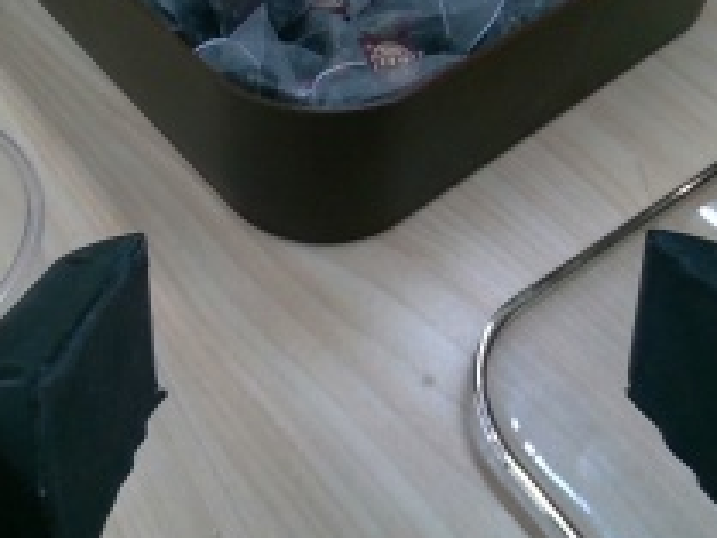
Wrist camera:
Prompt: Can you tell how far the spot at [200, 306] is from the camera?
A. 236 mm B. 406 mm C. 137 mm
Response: A

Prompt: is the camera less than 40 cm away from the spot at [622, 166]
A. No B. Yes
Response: B

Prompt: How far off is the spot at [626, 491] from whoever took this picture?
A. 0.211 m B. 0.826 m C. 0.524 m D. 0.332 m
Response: A

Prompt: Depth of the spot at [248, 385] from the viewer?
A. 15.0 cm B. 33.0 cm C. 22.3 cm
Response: C

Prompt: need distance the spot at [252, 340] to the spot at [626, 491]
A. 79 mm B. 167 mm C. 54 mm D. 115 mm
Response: D

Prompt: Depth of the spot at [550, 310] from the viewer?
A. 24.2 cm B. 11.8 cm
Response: A

